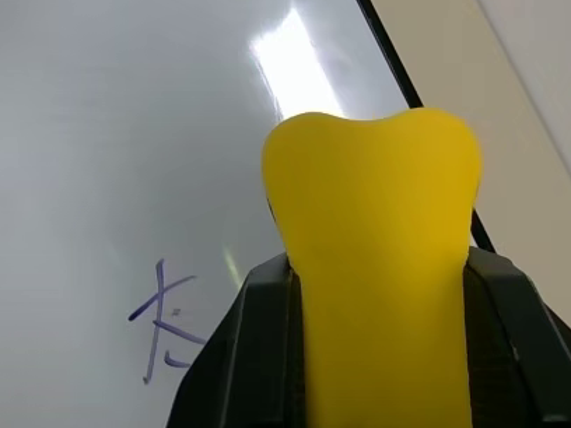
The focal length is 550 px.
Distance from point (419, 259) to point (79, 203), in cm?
Around 13.7 centimeters.
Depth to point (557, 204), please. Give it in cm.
Close to 19.5 centimeters.
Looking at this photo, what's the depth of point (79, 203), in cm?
Depth: 18.8 centimeters.
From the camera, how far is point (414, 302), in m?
The depth is 0.083 meters.
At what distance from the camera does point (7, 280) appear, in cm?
It's 18.7 centimeters away.
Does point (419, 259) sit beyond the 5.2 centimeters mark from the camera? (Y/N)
Y
